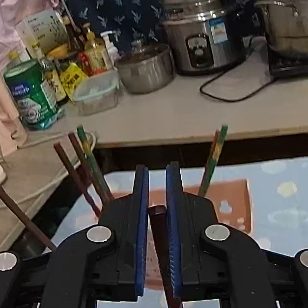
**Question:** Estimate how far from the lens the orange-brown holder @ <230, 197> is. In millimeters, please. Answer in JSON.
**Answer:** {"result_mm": 365}

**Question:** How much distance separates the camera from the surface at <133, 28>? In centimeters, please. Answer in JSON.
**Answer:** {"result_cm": 121.5}

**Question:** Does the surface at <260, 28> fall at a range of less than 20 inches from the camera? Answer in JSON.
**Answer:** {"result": false}

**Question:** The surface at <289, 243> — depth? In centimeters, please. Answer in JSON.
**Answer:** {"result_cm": 40.6}

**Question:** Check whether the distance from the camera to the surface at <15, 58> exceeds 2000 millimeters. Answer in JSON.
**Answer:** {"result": false}

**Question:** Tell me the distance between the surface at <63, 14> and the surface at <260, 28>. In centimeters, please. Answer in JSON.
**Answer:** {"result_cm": 86.8}

